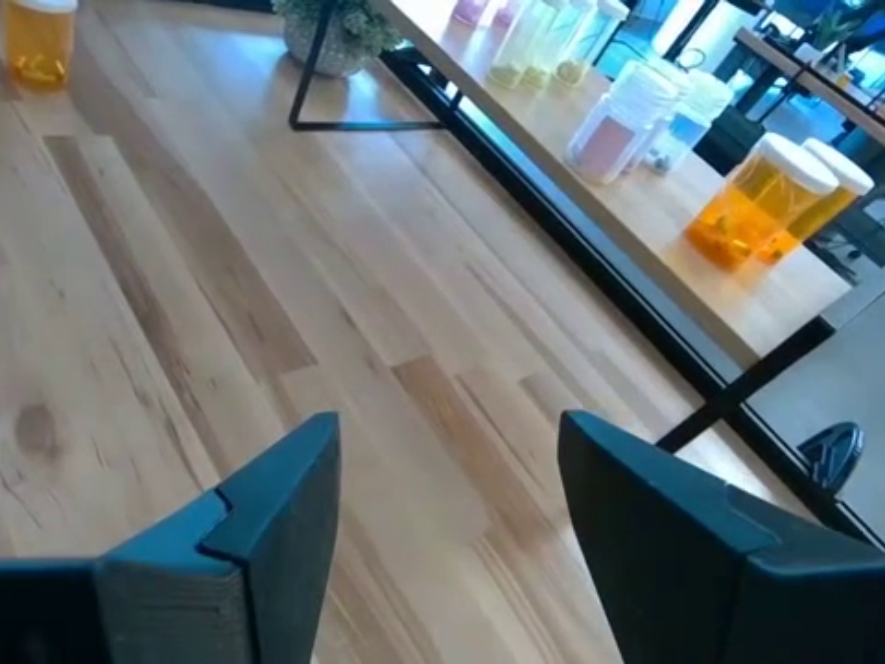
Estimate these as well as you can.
How big is the sideways gap from the hand to the white cap at [852, 176], and which way? Roughly is fine. Answer in a sentence. Answer: Measured sideways from the fingers, the position of the white cap at [852, 176] is 10 inches right.
How big is the sideways gap from the hand to the bottle at [782, 177], and which way? Roughly is fine. Answer in a sentence. Answer: Measured sideways from the fingers, the position of the bottle at [782, 177] is 8 inches right.
How far must I push the gripper forward so the fingertips line up with the bottle at [782, 177]? Roughly is fine. Answer in a sentence. Answer: Looking down the gripper's axis, the fingertips are behind the bottle at [782, 177] by 9 inches.
how much further forward from the jaw tips to the white cap at [852, 176]
Roughly is fine. Answer in a sentence. Answer: The remaining forward travel before the fingers are even with the white cap at [852, 176] is 10 inches.
